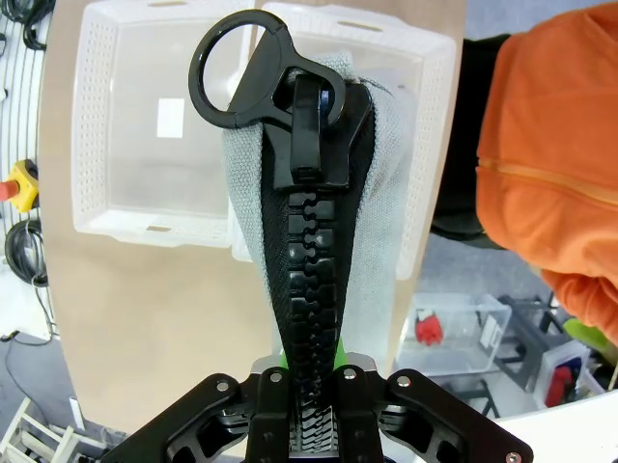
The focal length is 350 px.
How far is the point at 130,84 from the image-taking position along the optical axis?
0.389 metres

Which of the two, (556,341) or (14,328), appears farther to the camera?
(556,341)

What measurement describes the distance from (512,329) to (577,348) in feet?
1.386

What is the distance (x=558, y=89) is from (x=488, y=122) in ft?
0.455

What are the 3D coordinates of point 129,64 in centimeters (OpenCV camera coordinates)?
(-23.8, -22.7, 38.0)

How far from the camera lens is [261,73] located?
3.87 inches

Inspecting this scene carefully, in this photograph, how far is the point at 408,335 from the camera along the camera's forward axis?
153.9cm

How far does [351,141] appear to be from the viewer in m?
0.096

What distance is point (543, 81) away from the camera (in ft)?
1.114

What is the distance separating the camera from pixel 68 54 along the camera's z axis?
0.367m

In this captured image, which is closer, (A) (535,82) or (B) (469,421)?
(B) (469,421)

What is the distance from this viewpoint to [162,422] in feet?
0.264

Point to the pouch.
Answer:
(381, 222)

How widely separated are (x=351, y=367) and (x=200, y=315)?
0.438 meters

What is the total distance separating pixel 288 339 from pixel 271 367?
0.015 m

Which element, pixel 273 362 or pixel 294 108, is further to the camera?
pixel 273 362

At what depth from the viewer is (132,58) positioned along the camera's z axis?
378mm

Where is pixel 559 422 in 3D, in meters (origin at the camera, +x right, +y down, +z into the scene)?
(0.642, 0.483, 0.644)
